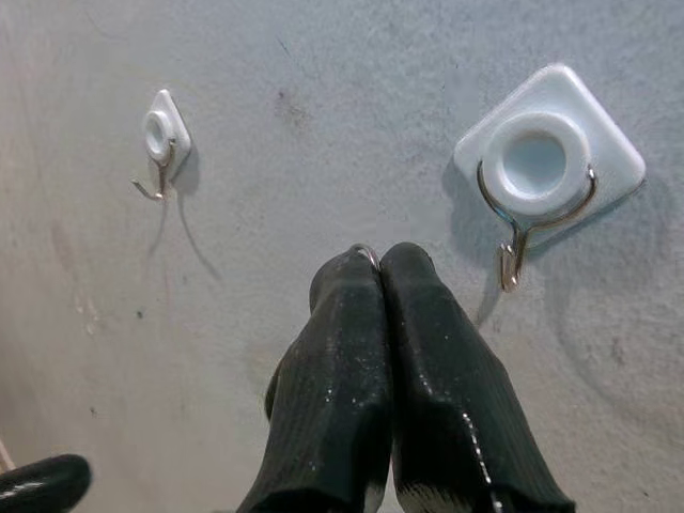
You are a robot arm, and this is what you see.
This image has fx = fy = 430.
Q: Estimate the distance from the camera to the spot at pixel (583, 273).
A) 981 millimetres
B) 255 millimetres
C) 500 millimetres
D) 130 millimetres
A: D) 130 millimetres
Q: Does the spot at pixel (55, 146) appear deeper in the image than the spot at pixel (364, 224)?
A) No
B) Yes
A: B) Yes
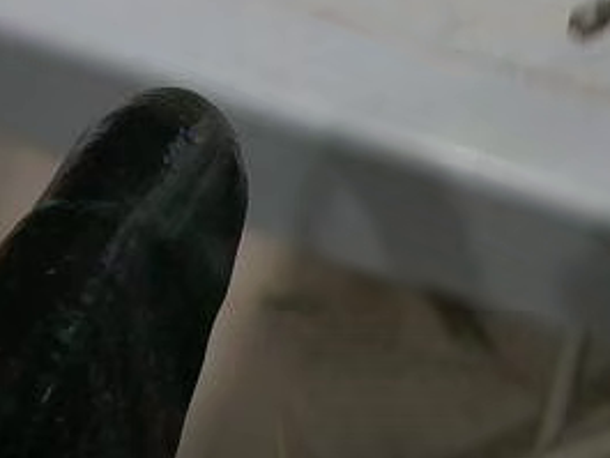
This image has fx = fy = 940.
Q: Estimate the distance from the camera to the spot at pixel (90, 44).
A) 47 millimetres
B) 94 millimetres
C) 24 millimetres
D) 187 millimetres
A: D) 187 millimetres
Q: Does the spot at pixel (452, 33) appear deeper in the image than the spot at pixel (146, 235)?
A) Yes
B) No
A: A) Yes
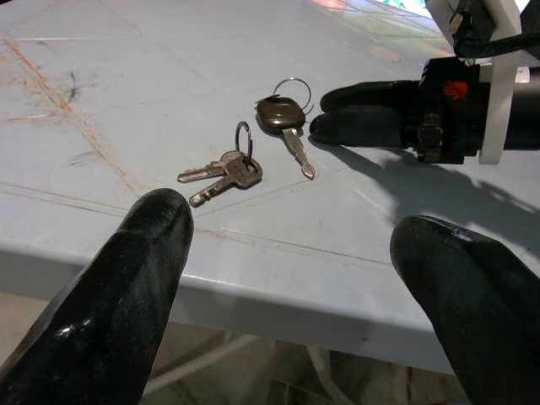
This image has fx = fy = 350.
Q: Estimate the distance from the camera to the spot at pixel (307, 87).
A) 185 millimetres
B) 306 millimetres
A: B) 306 millimetres
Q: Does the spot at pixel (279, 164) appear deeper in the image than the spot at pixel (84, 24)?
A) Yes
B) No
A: B) No
